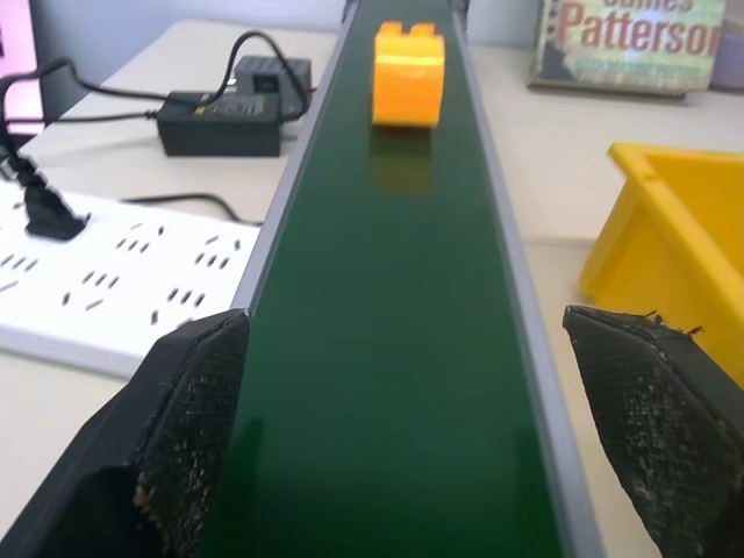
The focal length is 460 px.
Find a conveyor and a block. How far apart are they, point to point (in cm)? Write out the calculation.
Conveyor: pixel (402, 349), depth ≈ 13.9 cm
Block: pixel (409, 74), depth ≈ 22.4 cm
Gap across the image ≈ 12.2 cm
Depth gap = 22.4 - 13.9 = 8.5 cm
Distance = √(gap across the image² + depth gap²) = √(12.2² + 8.5²) = 14.9 cm
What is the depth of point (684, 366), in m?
0.068
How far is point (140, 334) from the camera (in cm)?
18.8
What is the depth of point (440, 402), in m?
0.126
